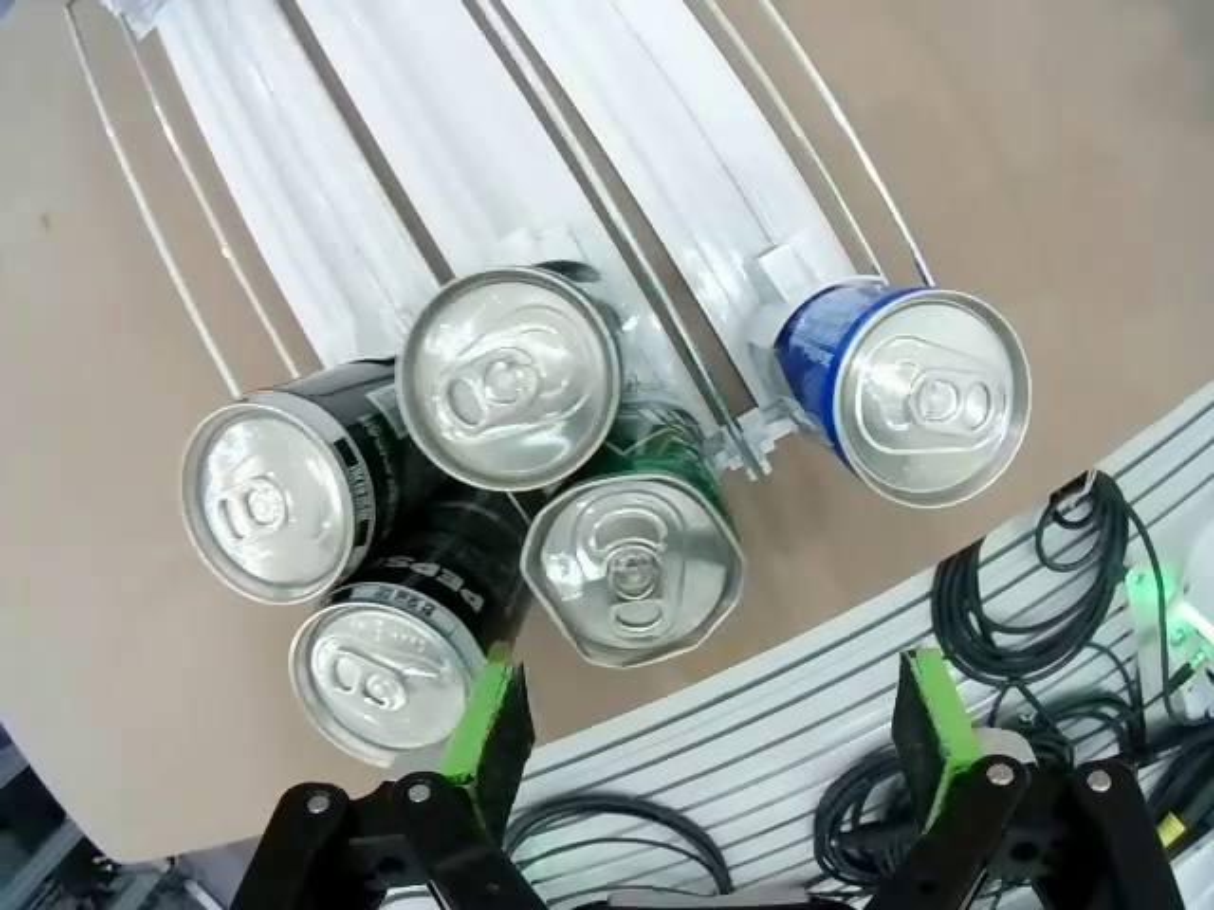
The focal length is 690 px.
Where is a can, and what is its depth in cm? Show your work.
Location: (509, 378)
Opposite edges: (399, 392), (620, 368)
Apparent size = √((620 - 399)² + (392 - 368)²) = 222 px
Real size ≈ 5.1 cm
Depth = focal length × real size / apparent size = 690 × 5.1 / 222 = 15.9 cm
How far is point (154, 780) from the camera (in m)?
0.389
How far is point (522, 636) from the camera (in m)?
0.331
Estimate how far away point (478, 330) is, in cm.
15.0
